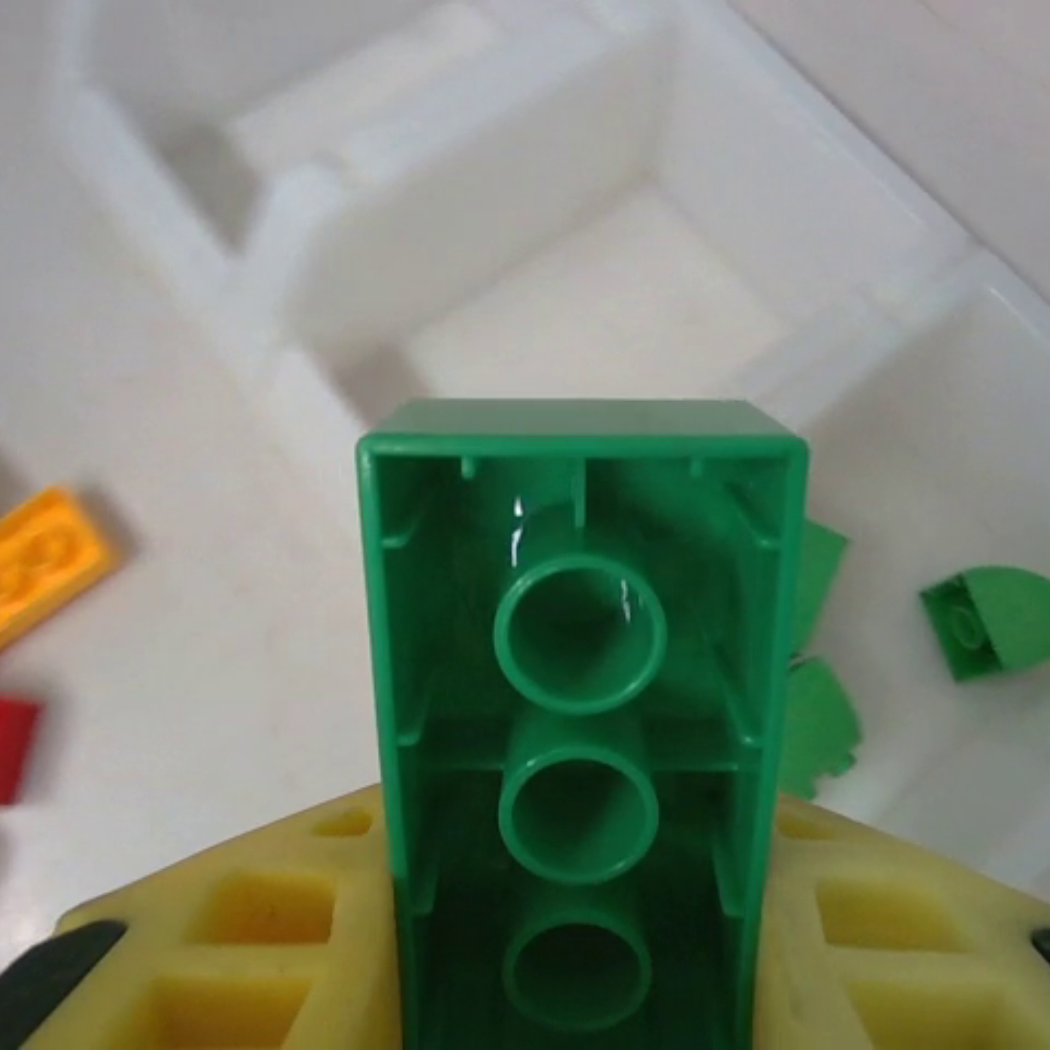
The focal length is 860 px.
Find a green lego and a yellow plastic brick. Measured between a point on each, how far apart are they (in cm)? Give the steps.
Green lego: pixel (580, 563), depth ≈ 6.7 cm
Yellow plastic brick: pixel (40, 556), depth ≈ 26.7 cm
Difference across the image ≈ 16.5 cm
Depth difference = 26.7 − 6.7 = 20.0 cm
Total distance = √(difference across the image² + depth difference²) = √(16.5² + 20.0²) = 25.9 cm
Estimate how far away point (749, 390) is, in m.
0.216
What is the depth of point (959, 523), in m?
0.284
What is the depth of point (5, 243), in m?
0.311
